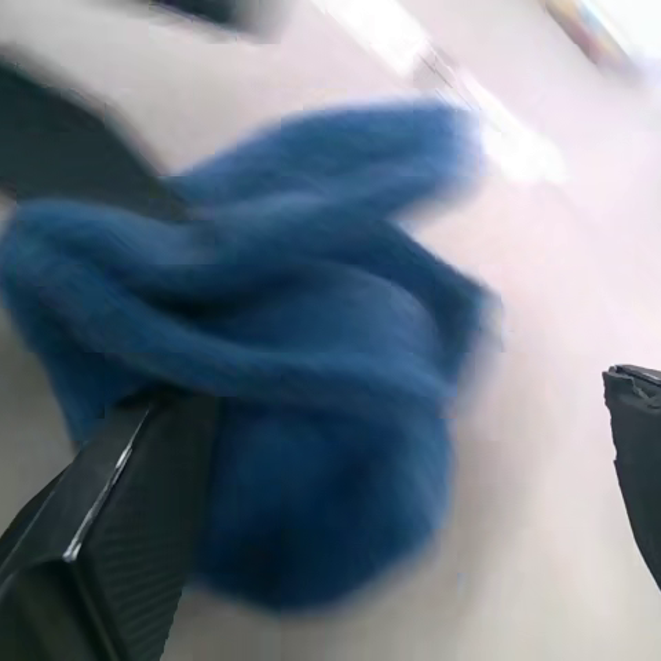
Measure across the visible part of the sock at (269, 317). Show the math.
True size ~ 8.8 cm
Edges: (218, 155), (354, 588)
Size in the image = sqrt((354 - 218)**2 + (588 - 155)**2) = 454 px
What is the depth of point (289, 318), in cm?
8.6
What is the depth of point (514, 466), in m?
0.145
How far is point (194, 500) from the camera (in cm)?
8.3
